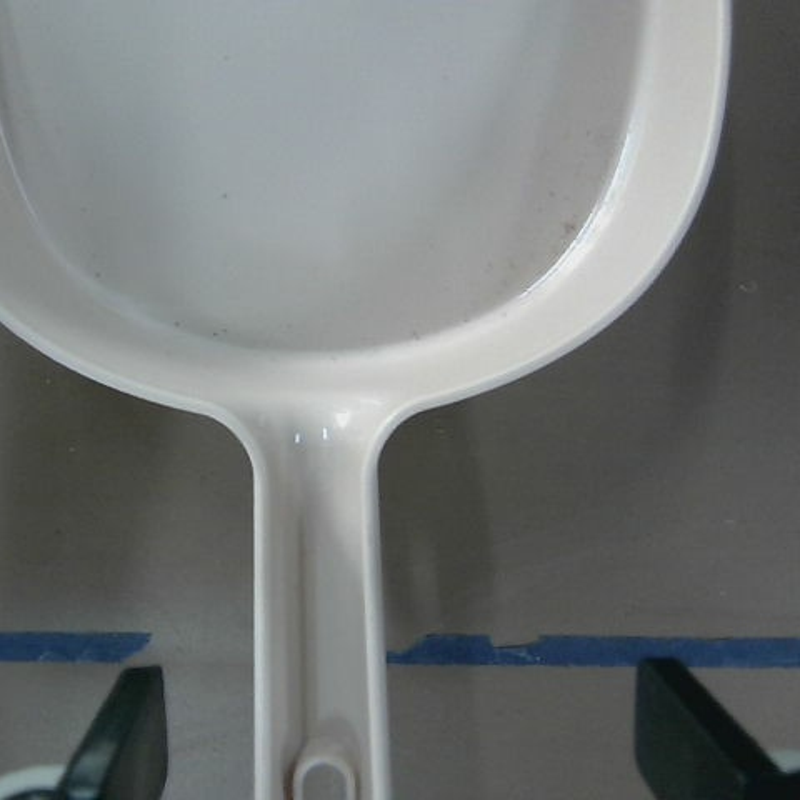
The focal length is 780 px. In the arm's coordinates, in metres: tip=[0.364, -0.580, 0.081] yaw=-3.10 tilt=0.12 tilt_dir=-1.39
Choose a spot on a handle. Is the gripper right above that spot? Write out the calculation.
Handle: pixel (320, 629)
Spot straight below the gripper: (390, 653)
Error right in the picture ≈ -0.016 m
Error up in the picture ≈ 0.005 m
Picture right, in the arm's axes = (cos(yaw), sin(yaw)) = (cos(-3.10), sin(-3.10)) = (-0.999, -0.042)
Picture up, in the arm's axes = (-sin(yaw), cos(yaw)) = (0.042, -0.999)
Move = error right * picture right + error up * picture up = -0.016 * (-0.999, -0.042) + 0.005 * (0.042, -0.999) = (0.016, -0.004) m
New position = tip + move = (0.364, -0.580) + (0.016, -0.004) = (0.380, -0.584) m
Distance to move = sqrt(0.016^2 + (-0.004)^2) = 0.016 m
Lined up (within 0.02 m)? 0.016 < 0.02, so yes
